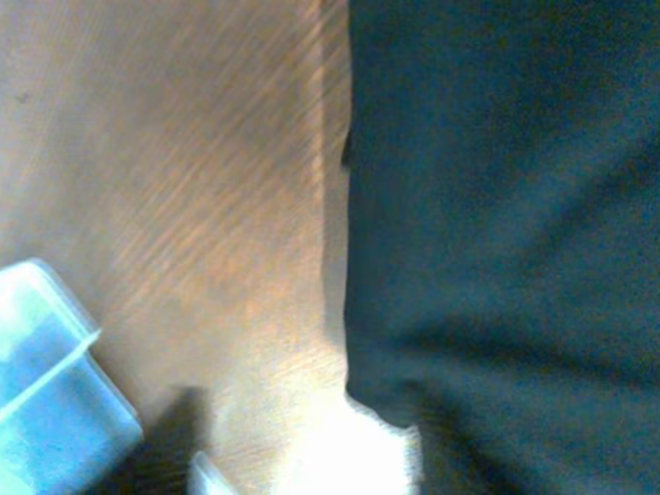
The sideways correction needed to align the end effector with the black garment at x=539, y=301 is 0.080 m to the right.
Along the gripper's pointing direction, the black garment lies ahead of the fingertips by 0.050 m.
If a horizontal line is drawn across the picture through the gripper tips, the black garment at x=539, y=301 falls above it.
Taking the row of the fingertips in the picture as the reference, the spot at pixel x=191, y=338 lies above it.
